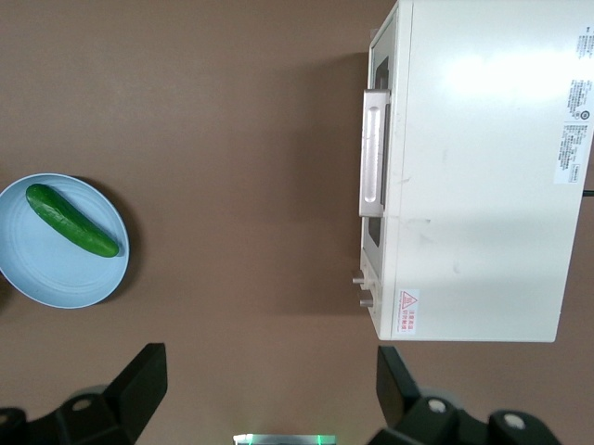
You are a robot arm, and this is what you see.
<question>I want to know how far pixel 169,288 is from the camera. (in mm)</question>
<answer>Looks like 611 mm.</answer>
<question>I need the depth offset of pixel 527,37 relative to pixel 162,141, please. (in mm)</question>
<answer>Approximately -226 mm.</answer>
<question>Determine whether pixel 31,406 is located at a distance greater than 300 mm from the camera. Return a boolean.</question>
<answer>true</answer>
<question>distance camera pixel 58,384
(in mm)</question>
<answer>Roughly 654 mm from the viewpoint.</answer>
